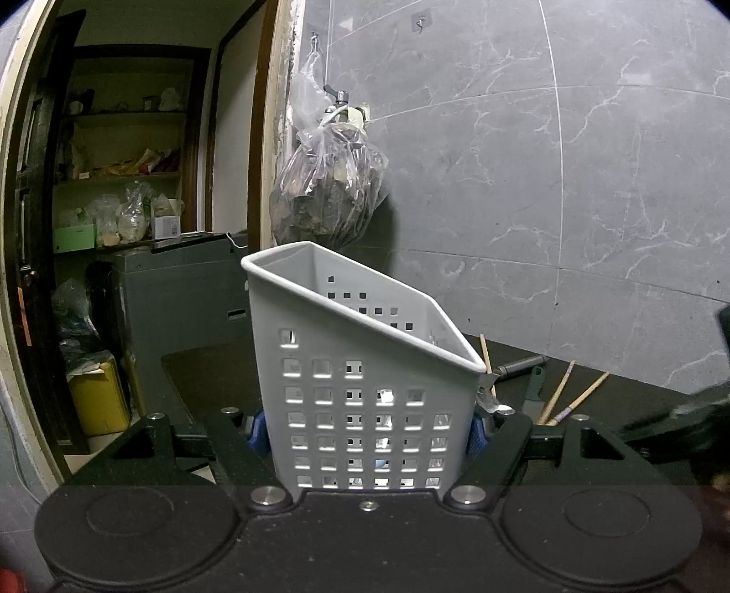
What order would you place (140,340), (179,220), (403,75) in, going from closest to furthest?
(403,75) < (140,340) < (179,220)

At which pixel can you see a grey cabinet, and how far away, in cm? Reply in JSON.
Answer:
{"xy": [183, 292], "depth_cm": 100.1}

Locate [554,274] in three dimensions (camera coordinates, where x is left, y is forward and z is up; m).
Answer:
(-0.287, 0.473, 0.064)

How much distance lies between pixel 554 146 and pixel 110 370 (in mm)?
1683

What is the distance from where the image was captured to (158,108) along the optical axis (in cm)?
138.0

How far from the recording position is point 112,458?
6.2cm

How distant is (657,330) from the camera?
35.9 centimetres

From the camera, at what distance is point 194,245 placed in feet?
3.270

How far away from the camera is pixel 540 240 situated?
481mm

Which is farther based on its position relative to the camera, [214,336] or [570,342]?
[214,336]

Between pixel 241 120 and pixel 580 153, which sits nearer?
pixel 580 153

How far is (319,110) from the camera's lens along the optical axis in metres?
0.667

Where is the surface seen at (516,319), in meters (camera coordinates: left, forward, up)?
(-0.246, 0.535, -0.007)

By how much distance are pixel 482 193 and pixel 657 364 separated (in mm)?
402

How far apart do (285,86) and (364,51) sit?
0.727 ft

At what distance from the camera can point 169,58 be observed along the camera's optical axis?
130.0 centimetres

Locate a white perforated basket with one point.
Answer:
(365, 388)

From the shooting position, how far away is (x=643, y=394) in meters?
0.344

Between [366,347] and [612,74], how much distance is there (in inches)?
22.34

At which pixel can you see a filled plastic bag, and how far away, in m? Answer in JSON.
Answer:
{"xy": [329, 201], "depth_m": 0.553}
